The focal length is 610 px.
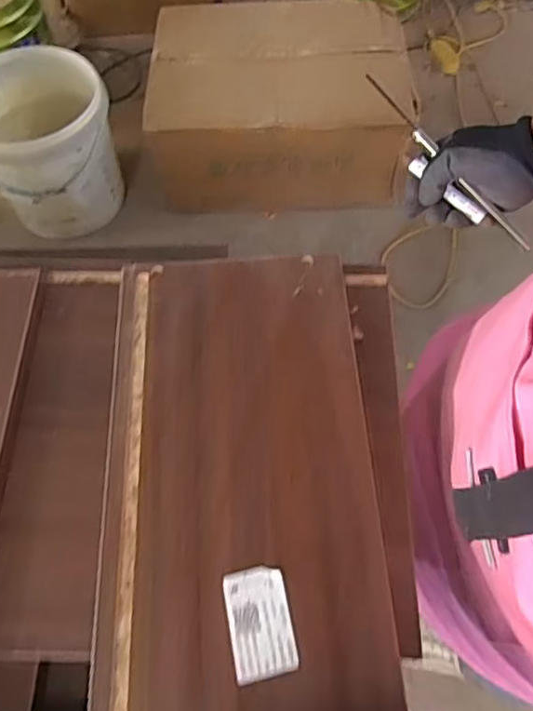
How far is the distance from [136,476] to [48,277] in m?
0.208

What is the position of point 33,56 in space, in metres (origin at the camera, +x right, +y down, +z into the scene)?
(-0.527, -0.678, 1.298)

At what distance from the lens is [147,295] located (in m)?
0.548

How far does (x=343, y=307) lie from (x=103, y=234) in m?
1.116

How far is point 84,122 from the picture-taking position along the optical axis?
1.216 metres

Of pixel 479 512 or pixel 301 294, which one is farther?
pixel 301 294

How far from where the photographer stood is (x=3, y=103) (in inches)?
53.77

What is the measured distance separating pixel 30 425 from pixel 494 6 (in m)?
1.946

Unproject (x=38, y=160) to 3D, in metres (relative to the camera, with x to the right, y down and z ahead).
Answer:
(-0.478, -0.415, 1.249)

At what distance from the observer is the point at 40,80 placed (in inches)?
53.17

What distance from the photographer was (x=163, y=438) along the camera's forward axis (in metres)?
0.495

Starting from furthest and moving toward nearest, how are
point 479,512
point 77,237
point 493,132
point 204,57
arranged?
point 77,237, point 204,57, point 493,132, point 479,512

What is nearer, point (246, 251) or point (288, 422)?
point (288, 422)

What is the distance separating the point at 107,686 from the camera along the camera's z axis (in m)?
0.456

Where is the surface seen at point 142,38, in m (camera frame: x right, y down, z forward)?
(-0.385, -0.980, 1.753)

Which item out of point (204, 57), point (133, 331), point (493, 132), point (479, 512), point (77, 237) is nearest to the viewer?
point (479, 512)

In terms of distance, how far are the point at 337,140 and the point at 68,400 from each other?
3.176 feet

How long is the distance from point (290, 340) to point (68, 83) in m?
1.168

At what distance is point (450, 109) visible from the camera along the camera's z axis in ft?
5.325

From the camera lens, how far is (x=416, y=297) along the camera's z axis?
1366mm

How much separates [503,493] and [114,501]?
10.97 inches

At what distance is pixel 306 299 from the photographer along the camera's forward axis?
54.0cm

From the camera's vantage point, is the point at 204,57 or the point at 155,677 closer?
the point at 155,677
